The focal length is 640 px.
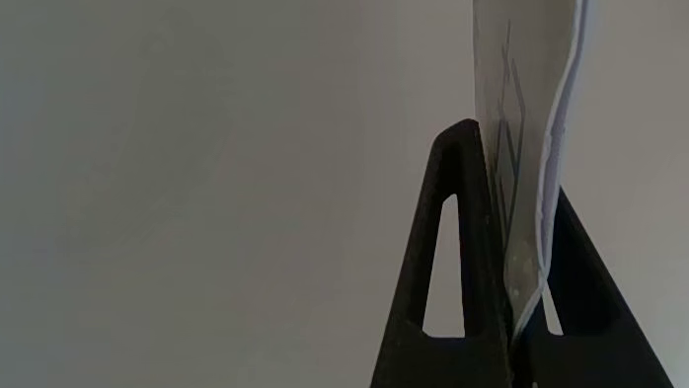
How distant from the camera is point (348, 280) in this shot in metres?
0.28

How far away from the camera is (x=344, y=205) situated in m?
0.25

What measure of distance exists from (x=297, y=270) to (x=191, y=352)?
0.191 ft

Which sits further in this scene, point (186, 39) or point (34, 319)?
point (34, 319)

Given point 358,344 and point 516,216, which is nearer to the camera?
point 516,216

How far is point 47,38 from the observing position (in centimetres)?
17.6

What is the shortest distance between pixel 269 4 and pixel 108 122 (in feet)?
0.19

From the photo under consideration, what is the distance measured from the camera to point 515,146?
9.6cm

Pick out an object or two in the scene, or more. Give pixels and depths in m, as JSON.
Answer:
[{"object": "thin card", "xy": [534, 4], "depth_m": 0.085}]

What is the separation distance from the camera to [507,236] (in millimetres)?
97

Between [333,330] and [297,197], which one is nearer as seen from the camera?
[297,197]

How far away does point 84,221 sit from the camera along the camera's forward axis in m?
0.22

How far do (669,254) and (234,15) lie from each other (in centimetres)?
29.4

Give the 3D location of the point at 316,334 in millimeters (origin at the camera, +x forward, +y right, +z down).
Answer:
(295, -12, 63)

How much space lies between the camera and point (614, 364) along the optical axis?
7.8 cm

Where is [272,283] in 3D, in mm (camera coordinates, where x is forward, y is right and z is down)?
(265, -28, 36)

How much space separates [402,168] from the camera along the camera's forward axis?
0.801 ft

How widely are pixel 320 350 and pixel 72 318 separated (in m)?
0.11
